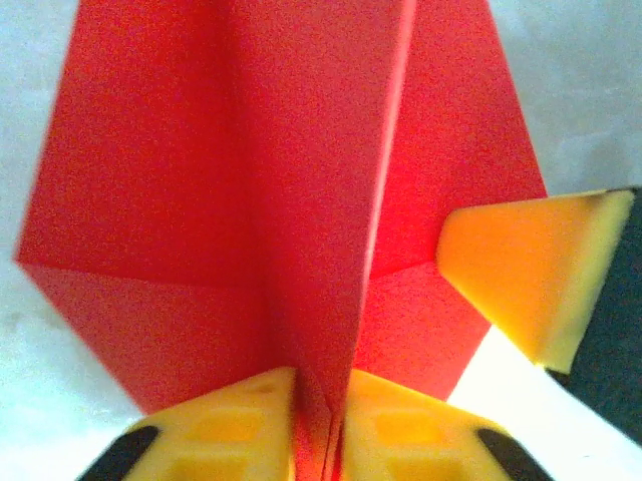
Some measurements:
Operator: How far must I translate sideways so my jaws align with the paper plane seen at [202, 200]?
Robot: left: 1.1 in
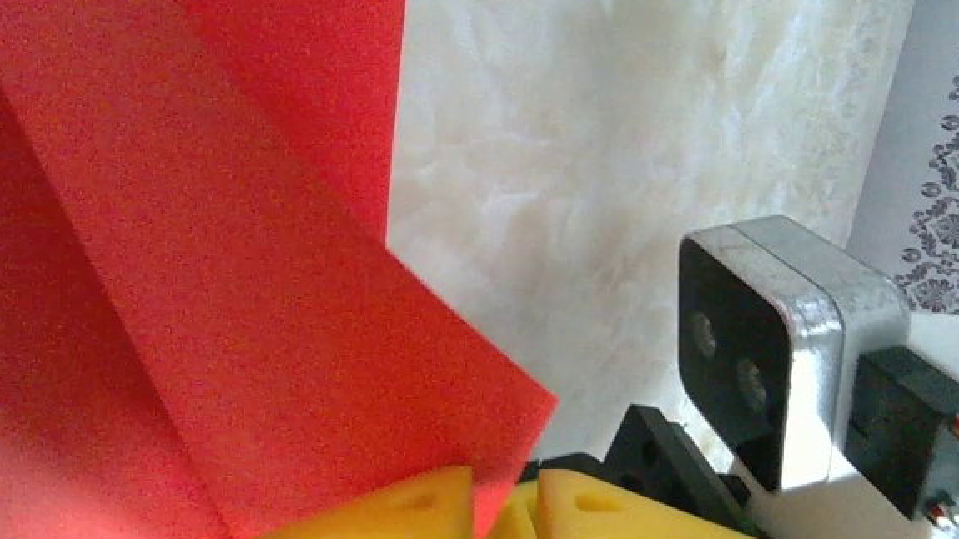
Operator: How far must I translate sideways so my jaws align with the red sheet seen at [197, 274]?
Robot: left: 1.5 in
